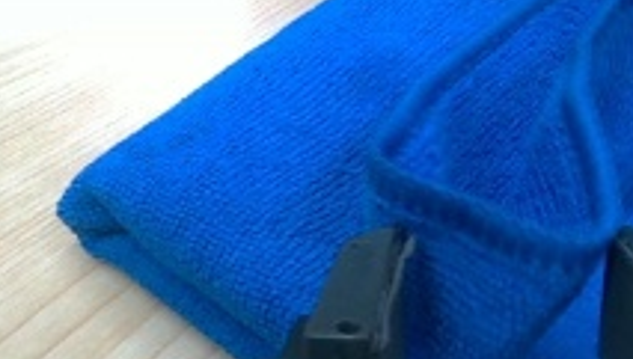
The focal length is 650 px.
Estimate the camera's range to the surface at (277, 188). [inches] Maybe 5.8in.
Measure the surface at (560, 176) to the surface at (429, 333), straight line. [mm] Somewhere around 32mm.
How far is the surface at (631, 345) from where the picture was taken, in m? About 0.079m from the camera.
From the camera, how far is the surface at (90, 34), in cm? Roughly 23.3cm.
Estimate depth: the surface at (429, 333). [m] The camera is 0.096m from the surface at (429, 333).
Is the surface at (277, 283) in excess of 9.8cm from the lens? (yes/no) yes
